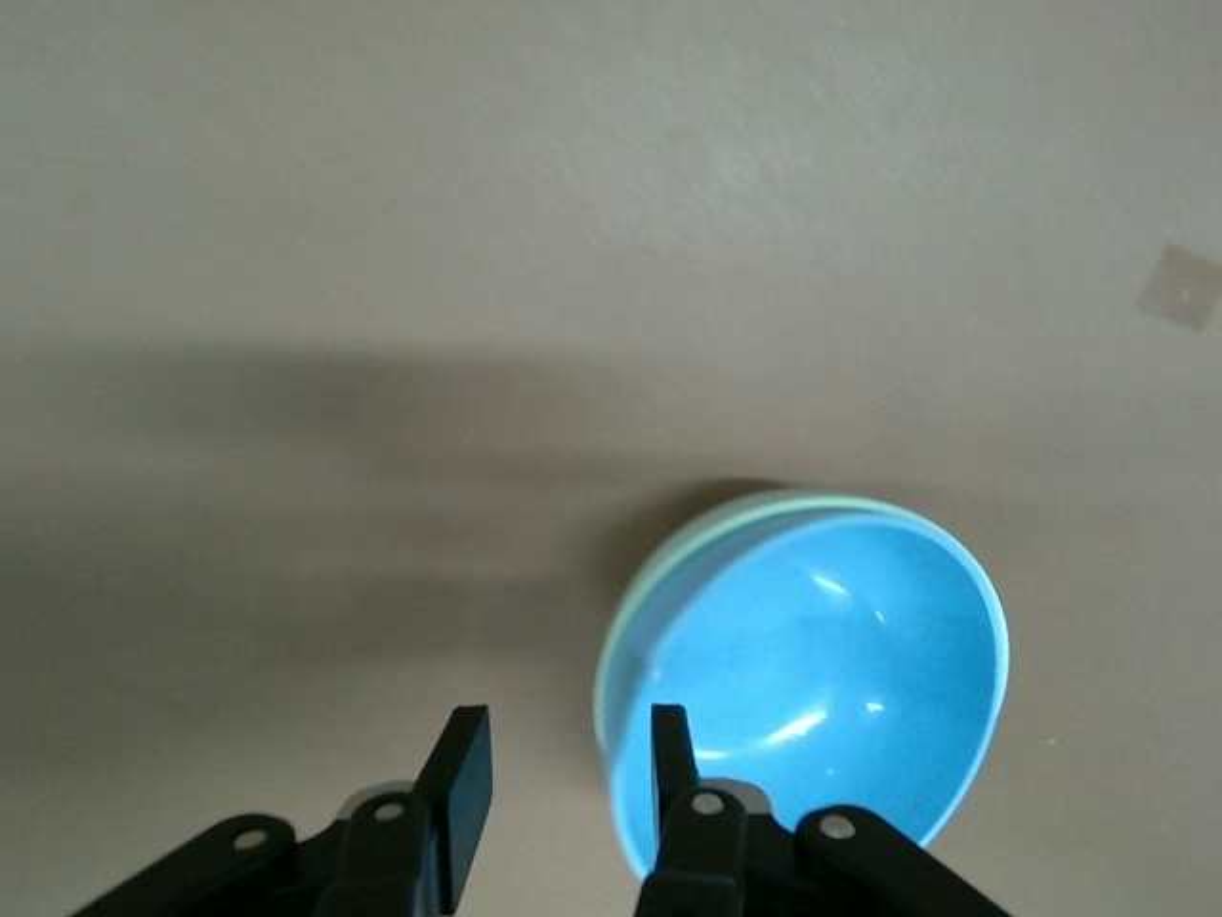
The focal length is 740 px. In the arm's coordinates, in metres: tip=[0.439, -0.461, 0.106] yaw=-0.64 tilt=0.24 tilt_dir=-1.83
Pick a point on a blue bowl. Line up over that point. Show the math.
Blue bowl: at (825, 631)
Going straight down, the gripper lands at: (560, 546)
Gap right in the image ≈ 0.094 m
Gap up in the image ≈ -0.029 m
Image right, in the arm's axes = (cos(yaw), sin(yaw)) = (cos(-0.64), sin(-0.64)) = (0.802, -0.597)
Image up, in the arm's axes = (-sin(yaw), cos(yaw)) = (0.597, 0.802)
Move = gap right × image right + gap up × image up = 0.094 × (0.802, -0.597) + (-0.029) × (0.597, 0.802) = (0.058, -0.079) m
Goal = tip + move = (0.439, -0.461) + (0.058, -0.079) = (0.497, -0.540) m
Distance to move = √(0.058² + (-0.079)²) = 0.098 m
Lined up to begin with (within 0.02 m)? 0.098 ≥ 0.02, so no
